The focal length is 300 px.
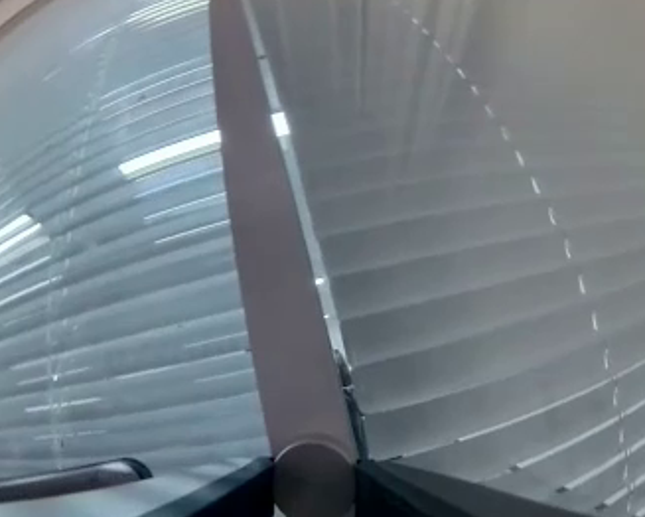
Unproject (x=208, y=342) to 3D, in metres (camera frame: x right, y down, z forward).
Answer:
(-0.070, 0.049, 0.167)

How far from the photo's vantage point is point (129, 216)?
0.696ft

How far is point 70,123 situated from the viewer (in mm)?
272

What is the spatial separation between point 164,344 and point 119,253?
8.5cm

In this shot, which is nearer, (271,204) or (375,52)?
(271,204)

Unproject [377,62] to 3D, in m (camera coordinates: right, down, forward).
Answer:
(0.049, -0.177, 0.250)

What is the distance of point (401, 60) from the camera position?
25.0cm

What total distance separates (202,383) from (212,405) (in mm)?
14

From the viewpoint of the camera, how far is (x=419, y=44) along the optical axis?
26.1 centimetres

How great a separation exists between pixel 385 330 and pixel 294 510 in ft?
0.331

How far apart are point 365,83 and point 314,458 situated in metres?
0.264

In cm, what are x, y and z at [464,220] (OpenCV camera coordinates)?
(9.0, -2.6, 18.2)

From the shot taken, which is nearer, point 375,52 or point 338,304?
point 338,304

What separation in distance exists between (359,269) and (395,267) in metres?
0.021

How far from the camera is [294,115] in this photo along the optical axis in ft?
0.742

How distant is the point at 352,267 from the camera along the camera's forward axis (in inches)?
6.84

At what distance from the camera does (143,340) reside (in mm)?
172

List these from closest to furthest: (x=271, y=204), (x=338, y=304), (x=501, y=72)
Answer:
(x=271, y=204) → (x=338, y=304) → (x=501, y=72)

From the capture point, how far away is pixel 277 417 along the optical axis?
0.094 meters

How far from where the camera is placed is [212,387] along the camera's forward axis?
0.510ft

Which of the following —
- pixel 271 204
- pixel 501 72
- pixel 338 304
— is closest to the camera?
pixel 271 204

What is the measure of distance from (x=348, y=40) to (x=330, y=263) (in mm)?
238

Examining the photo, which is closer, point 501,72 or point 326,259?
point 326,259
